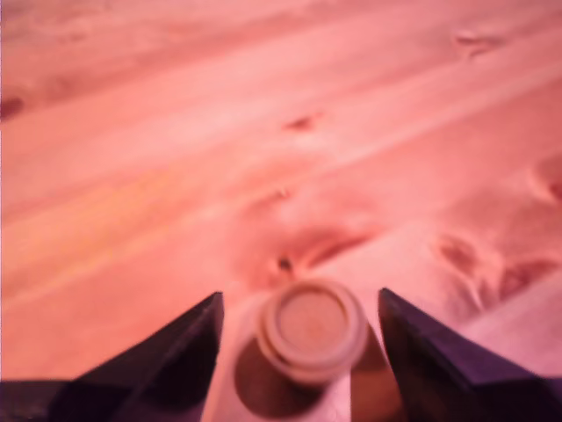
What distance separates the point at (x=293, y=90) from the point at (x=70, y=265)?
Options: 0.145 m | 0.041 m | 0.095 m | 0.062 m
0.145 m
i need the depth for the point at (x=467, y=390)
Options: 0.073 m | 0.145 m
0.073 m
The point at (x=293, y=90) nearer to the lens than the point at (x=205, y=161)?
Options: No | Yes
No
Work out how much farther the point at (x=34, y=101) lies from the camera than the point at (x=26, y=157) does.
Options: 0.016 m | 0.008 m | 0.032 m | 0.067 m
0.032 m
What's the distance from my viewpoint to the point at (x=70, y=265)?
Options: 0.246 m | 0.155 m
0.155 m
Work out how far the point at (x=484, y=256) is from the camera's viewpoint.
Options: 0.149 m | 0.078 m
0.149 m
